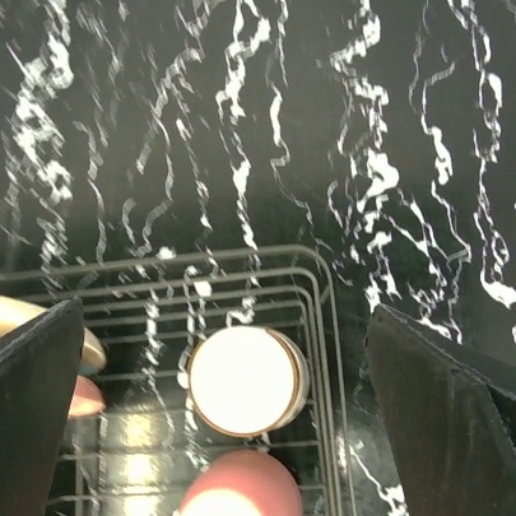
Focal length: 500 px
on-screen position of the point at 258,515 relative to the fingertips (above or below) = Below.
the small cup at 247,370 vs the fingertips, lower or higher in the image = Lower.
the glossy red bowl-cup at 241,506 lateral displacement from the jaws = Right: 0.4 inches.
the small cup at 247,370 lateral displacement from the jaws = Right: 0.6 inches.
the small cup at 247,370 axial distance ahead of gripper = 2.4 inches.
